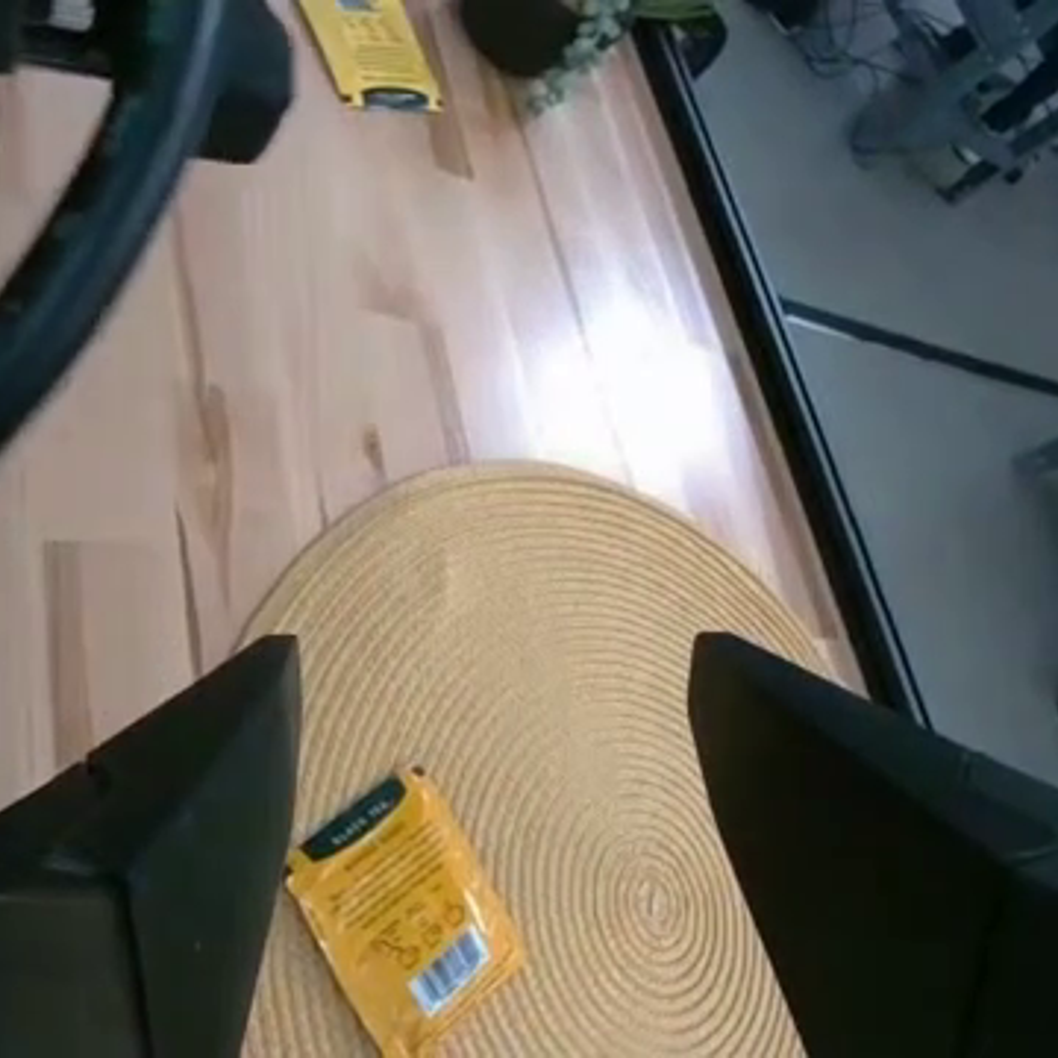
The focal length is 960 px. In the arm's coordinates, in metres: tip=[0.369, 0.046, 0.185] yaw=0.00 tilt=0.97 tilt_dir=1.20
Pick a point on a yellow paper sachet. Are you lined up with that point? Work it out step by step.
Yellow paper sachet: pixel (401, 900)
Going straight down, the gripper lands at: (113, 909)
Error right in the image ~ 0.087 m
Error up in the image ~ 0.009 m
Image right, in the arm's axes = (cos(yaw), sin(yaw)) = (cos(0.00), sin(0.00)) = (1.000, 0.000)
Image up, in the arm's axes = (-sin(yaw), cos(yaw)) = (0.000, 1.000)
Move = error right * image right + error up * image up = 0.087 * (1.000, 0.000) + 0.009 * (0.000, 1.000) = (0.087, 0.009) m
Goal = tip + move = (0.369, 0.046) + (0.087, 0.009) = (0.456, 0.055) m
Distance to move = sqrt(0.087**2 + 0.009**2) = 0.087 m
Lined up (within 0.02 m)? 0.087 >= 0.02, so no
